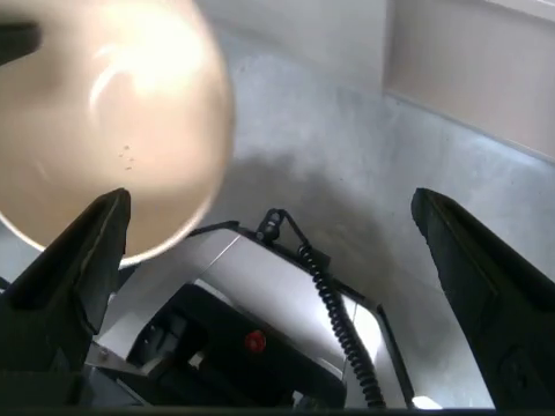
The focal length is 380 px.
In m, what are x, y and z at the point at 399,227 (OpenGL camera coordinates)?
(0.212, -0.033, -0.679)

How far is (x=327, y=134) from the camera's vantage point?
694 millimetres

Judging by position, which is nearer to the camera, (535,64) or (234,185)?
(535,64)

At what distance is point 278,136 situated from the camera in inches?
28.16

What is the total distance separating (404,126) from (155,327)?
51.7cm

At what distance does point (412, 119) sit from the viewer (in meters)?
0.66

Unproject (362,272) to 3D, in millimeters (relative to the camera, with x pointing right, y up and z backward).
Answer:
(153, -117, -700)

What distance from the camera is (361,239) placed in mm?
696

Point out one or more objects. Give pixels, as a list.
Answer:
- bowl (97, 116)

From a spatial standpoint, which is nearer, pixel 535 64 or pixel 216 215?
pixel 535 64

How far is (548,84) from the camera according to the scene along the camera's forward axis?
1.689 ft

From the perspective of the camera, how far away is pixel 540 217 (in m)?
0.62

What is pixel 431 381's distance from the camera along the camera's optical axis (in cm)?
68.2

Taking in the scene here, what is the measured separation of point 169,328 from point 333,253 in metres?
0.33

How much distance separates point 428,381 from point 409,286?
6.79 inches

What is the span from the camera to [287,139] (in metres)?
0.71

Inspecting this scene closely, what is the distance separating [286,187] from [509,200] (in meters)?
0.36
